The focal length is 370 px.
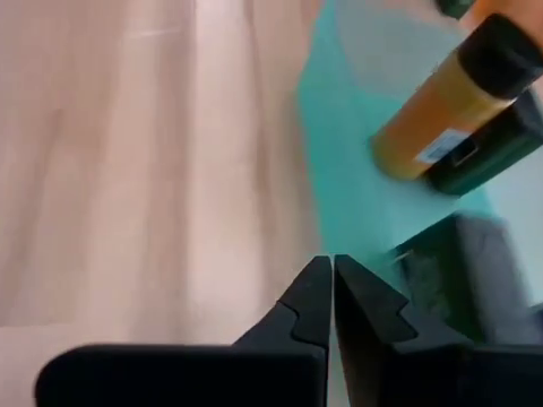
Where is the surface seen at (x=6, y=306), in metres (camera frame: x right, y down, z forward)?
(-0.107, 0.042, 0.154)

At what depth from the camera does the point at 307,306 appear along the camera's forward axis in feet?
0.233

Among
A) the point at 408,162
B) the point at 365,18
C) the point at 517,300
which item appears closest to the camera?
the point at 517,300

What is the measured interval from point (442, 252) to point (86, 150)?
0.599 feet

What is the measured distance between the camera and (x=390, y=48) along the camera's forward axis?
0.289 metres

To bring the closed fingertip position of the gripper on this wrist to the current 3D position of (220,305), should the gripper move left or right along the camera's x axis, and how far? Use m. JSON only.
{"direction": "left", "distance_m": 0.043}

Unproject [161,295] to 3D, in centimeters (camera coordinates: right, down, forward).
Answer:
(-5.2, 4.4, 17.6)

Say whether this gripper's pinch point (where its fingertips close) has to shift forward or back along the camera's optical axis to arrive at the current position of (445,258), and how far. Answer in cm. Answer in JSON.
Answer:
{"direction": "forward", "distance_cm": 4.2}

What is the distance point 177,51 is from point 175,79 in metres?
0.027

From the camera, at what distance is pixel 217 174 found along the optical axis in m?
0.219

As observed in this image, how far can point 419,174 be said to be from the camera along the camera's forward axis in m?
0.265

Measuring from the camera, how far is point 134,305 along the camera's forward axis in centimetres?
17.0

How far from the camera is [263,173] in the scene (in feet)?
0.757

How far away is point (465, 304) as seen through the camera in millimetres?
138

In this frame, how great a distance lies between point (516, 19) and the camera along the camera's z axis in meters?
0.422

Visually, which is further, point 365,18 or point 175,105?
point 365,18

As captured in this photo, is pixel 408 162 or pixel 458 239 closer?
pixel 458 239

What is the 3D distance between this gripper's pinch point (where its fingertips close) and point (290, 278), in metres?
0.097

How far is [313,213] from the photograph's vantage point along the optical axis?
0.229 m

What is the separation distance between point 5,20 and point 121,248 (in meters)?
0.155

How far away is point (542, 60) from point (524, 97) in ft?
0.117

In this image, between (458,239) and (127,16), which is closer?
(458,239)

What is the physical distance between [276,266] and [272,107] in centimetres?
11.8

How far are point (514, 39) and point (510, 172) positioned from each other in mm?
183

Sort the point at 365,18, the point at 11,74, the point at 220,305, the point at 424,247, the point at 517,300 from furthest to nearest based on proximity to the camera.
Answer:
the point at 365,18 > the point at 11,74 > the point at 220,305 > the point at 424,247 > the point at 517,300

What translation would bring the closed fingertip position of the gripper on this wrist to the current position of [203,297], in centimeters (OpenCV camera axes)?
(-5.1, 2.7, 7.3)

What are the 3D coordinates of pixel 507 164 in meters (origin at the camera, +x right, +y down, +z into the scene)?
(0.159, -0.026, 0.235)
